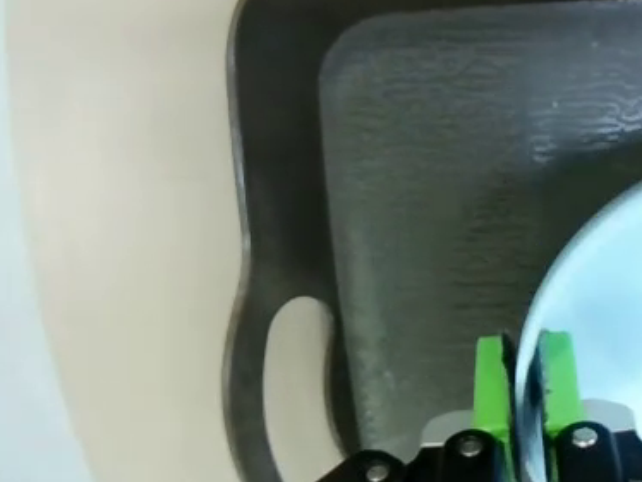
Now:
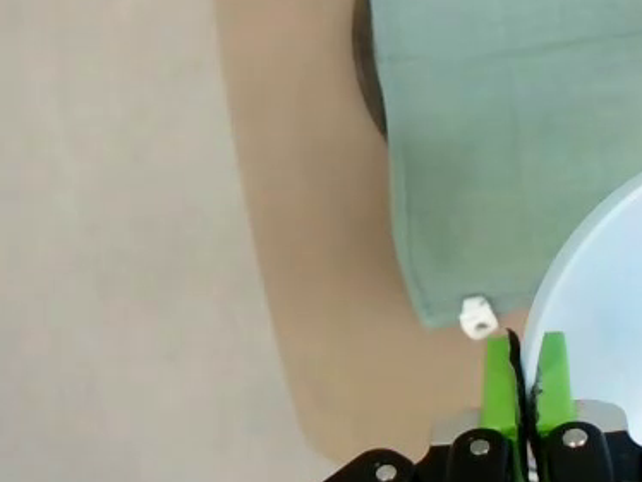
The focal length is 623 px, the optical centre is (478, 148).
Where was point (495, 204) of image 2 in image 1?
out of view
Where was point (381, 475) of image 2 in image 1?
on the gripper
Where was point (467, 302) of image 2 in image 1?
out of view
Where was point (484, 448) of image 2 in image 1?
on the gripper
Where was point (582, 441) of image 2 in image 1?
on the gripper
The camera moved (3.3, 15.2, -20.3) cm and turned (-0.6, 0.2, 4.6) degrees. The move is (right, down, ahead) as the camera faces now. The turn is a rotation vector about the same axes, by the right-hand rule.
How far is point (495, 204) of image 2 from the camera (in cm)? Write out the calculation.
Same point in image 1: out of view, so can't triangulate
Estimated depth: about 39.9 cm
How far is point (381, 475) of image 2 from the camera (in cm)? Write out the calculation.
Same point in image 1: it moves with the camera, so can't triangulate
Estimated depth: about 9.2 cm
